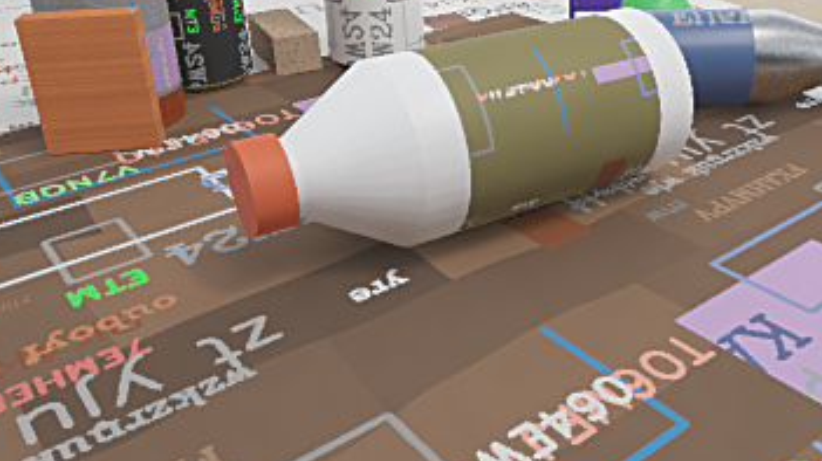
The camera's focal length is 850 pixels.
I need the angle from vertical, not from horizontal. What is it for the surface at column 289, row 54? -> 1 deg
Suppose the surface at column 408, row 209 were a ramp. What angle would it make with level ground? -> 78 deg
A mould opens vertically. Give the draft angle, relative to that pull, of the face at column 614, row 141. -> 4 deg
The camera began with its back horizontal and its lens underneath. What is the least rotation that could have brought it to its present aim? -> 61 deg
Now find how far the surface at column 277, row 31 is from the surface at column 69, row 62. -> 0.125 metres
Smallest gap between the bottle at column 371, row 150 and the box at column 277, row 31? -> 0.158 metres
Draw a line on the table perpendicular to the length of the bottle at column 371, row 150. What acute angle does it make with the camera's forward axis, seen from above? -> 27 deg
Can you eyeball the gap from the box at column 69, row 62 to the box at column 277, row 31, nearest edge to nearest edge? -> 0.089 metres
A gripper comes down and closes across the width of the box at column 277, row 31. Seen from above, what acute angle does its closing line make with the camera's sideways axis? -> 21 deg
